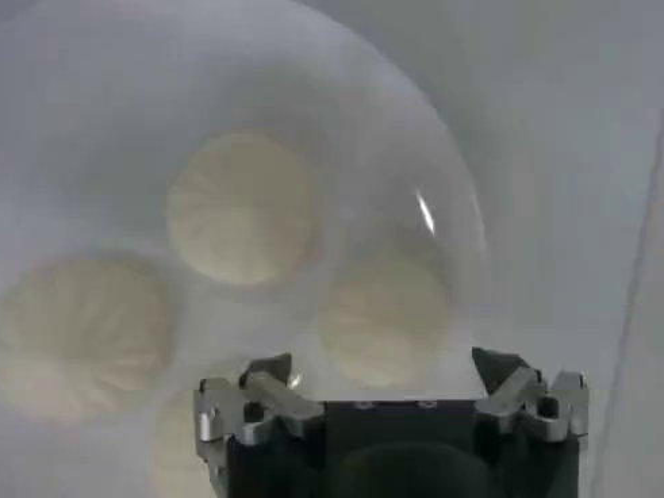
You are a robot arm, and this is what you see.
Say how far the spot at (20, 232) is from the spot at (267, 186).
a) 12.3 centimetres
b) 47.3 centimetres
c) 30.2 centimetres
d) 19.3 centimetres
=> a
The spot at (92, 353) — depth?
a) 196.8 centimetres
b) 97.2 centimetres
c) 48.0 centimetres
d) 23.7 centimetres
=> d
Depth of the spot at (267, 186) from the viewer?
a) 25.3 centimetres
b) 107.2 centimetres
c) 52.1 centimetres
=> a
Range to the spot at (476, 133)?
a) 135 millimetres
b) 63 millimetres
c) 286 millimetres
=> c
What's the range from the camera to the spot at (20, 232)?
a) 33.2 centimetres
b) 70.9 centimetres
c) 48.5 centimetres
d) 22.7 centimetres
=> d
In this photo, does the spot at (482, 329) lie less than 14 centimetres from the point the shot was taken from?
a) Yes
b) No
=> b
